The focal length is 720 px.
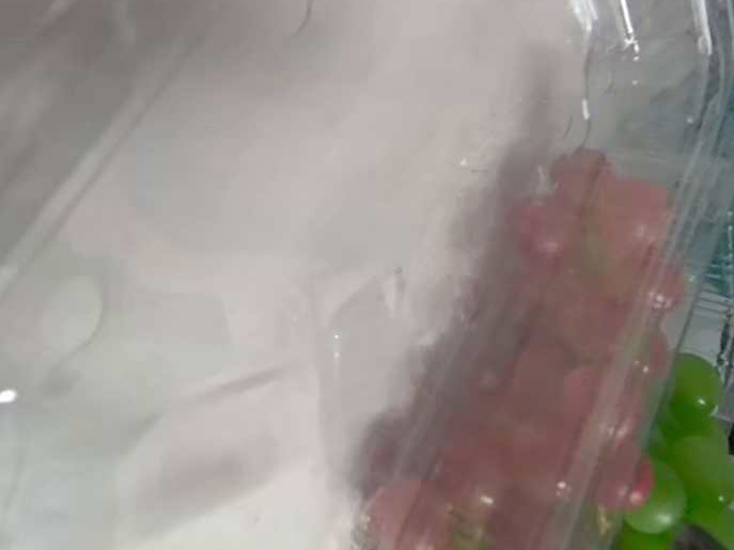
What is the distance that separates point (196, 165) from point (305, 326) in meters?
0.048

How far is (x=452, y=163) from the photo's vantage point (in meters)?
0.184

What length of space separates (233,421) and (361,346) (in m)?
0.040

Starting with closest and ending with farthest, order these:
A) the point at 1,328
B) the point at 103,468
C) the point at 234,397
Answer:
the point at 1,328 → the point at 103,468 → the point at 234,397

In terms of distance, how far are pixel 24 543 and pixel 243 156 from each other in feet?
0.211

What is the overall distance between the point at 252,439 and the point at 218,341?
2.6 cm

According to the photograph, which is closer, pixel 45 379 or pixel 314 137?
pixel 45 379

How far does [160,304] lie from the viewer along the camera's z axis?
0.385 ft

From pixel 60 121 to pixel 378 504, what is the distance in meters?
0.138

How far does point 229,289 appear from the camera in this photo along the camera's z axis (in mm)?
129

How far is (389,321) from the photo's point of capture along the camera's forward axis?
0.588ft

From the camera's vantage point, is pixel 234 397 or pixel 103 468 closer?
pixel 103 468

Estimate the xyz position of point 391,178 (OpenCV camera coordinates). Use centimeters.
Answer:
(0.5, -2.1, 16.2)

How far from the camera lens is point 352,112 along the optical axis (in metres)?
0.143

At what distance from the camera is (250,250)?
0.429 feet

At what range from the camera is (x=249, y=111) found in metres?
0.120

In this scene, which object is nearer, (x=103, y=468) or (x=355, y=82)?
(x=103, y=468)

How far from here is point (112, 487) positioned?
121mm

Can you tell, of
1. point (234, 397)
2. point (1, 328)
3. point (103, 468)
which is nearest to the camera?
point (1, 328)

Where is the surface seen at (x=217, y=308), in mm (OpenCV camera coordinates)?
(-27, 5, 128)

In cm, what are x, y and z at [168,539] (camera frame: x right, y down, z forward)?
(-3.7, 4.4, 13.6)

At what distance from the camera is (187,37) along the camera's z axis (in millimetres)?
105

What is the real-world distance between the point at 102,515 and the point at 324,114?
7.5cm
